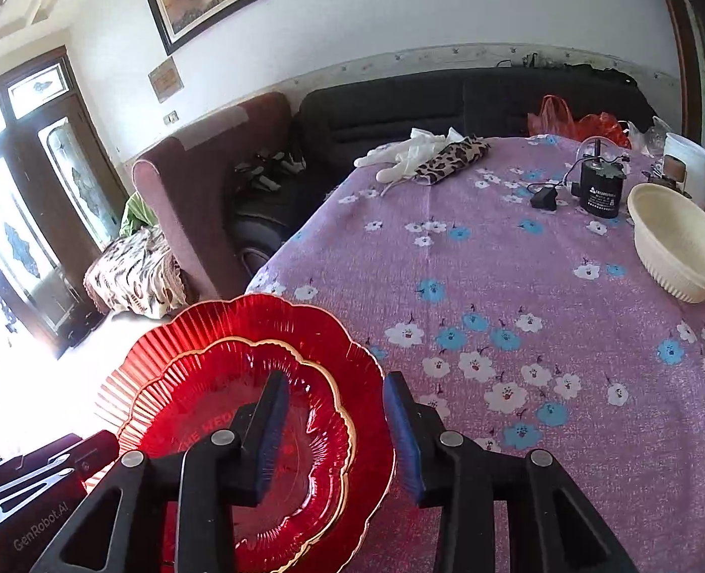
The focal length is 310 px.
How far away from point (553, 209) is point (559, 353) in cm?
20.8

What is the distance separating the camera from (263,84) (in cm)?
154.5

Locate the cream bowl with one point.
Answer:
[681,247]

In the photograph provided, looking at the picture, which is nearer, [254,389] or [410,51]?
[254,389]

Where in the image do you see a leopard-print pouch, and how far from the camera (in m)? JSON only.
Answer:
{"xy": [454, 157], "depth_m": 0.421}

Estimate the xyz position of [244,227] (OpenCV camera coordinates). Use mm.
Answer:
(-447, -250, 1217)

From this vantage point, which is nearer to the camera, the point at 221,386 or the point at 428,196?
the point at 221,386

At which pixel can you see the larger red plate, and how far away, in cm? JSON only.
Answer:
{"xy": [358, 368], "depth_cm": 16.6}

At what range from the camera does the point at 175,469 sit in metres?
0.063

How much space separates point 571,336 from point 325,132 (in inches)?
58.16

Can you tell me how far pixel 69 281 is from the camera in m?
1.916

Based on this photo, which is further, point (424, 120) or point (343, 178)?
point (343, 178)

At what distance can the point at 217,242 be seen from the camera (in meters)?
1.224

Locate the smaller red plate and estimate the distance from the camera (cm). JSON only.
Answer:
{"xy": [218, 393], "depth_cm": 19.8}

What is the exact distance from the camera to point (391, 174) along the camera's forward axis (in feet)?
1.423

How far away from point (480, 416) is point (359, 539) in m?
0.103

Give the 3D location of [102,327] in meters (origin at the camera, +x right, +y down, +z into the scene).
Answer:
(-1.977, 0.310, 1.853)

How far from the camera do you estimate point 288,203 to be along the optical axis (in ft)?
3.927

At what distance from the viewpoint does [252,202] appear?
3.921ft

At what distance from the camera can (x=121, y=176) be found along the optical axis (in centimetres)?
233.8

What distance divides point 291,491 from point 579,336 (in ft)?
0.717
